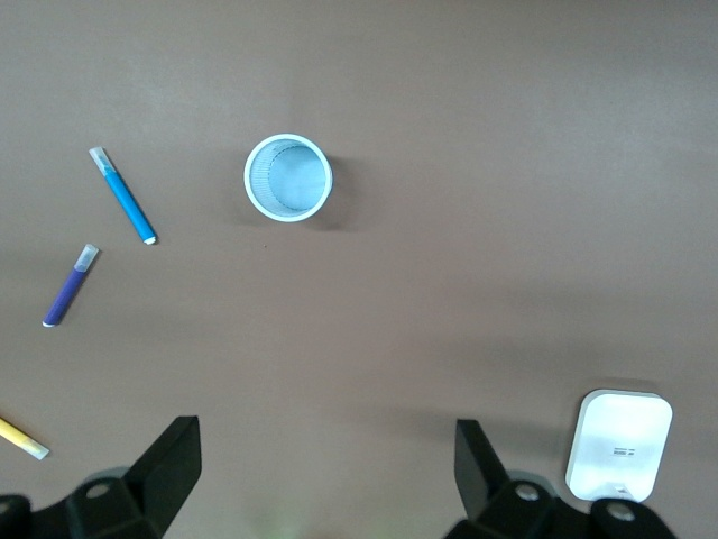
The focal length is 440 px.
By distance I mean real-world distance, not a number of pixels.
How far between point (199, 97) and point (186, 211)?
0.14m

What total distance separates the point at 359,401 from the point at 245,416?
165 mm

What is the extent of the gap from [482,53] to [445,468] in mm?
558

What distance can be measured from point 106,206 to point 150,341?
0.625 ft

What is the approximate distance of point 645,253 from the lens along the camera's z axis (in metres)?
0.56

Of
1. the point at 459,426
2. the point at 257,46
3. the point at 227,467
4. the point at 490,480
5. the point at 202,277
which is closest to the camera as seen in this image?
the point at 490,480

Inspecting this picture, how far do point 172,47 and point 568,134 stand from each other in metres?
0.49

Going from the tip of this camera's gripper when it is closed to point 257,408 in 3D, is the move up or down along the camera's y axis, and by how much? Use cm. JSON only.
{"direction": "down", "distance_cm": 13.4}

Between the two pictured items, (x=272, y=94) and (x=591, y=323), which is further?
(x=591, y=323)

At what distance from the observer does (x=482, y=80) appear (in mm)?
517

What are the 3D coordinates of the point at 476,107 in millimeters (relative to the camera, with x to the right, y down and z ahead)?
(139, -198, 524)

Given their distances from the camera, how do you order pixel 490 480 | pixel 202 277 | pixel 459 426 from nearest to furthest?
1. pixel 490 480
2. pixel 459 426
3. pixel 202 277

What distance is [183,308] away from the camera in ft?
1.92

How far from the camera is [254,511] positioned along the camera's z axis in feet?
2.13

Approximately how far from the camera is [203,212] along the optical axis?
1.832 feet

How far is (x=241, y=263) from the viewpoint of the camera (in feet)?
1.87

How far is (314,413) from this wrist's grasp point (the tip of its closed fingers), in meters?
0.47

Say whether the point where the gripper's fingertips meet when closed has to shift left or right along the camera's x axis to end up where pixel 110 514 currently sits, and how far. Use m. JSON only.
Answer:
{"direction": "left", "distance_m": 0.046}

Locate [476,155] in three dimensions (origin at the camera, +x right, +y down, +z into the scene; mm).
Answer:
(141, -143, 536)

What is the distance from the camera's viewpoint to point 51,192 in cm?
55.7

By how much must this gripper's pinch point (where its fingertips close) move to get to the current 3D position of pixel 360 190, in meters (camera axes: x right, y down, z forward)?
(0.009, -0.162, 0.384)

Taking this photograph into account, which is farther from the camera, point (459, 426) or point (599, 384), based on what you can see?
point (599, 384)

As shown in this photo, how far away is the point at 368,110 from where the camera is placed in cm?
52.7

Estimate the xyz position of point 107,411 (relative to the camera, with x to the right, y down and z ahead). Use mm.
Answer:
(-367, 202, 621)

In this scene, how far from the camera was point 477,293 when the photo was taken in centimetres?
57.2

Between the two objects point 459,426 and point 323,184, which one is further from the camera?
point 323,184

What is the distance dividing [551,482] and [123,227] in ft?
2.28
